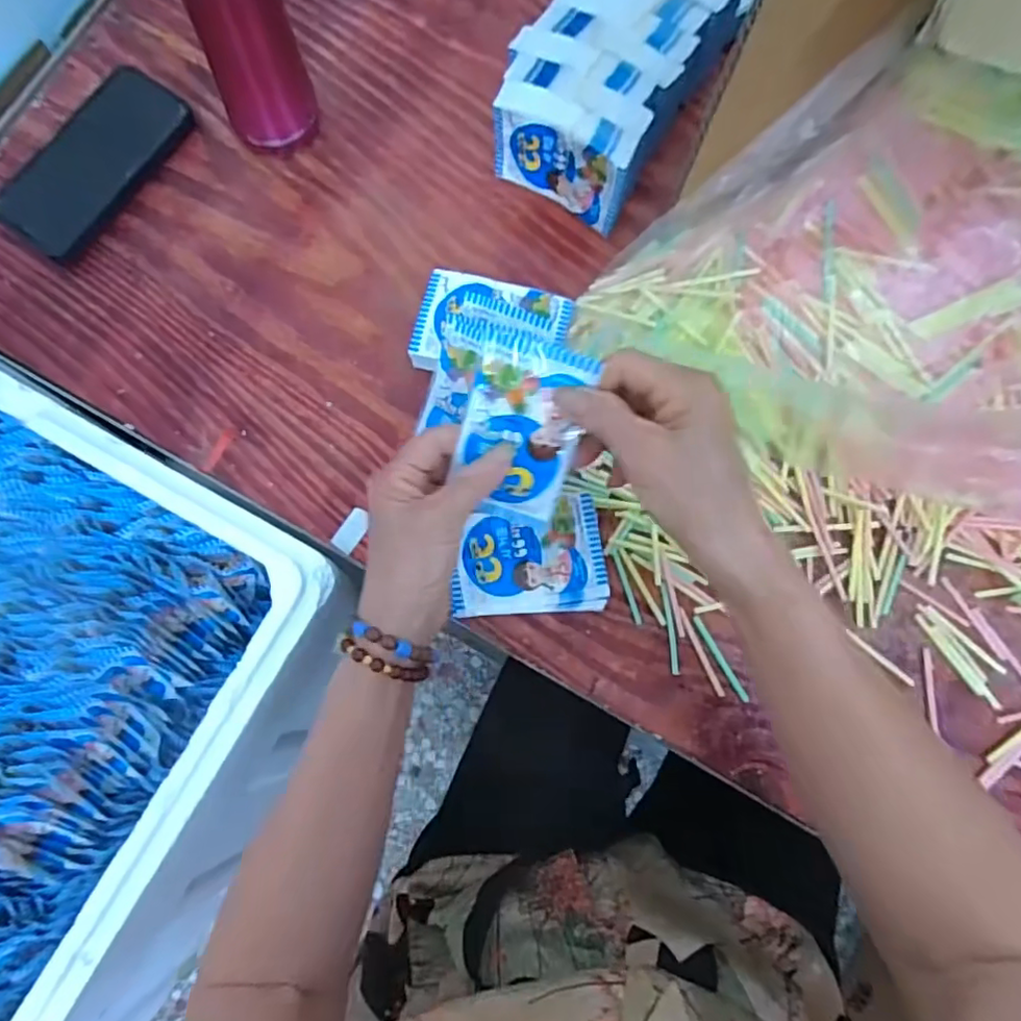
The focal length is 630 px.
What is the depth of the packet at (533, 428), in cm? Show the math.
Edges: (549, 341), (493, 509)
True span ~ 10.0 cm
Span in pixels = sqrt((549 - 493)**2 + (509 - 341)**2) = 177 px
Distance = focal length * true span / span in pixels = 630 * 10.0 / 177 = 35.6 cm
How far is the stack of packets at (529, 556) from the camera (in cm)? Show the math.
Edges: (452, 576), (608, 576)
True span ~ 10.8 cm
Span in pixels = 608 - 452 = 156 px
Distance = focal length * true span / span in pixels = 630 * 10.8 / 156 = 43.6 cm
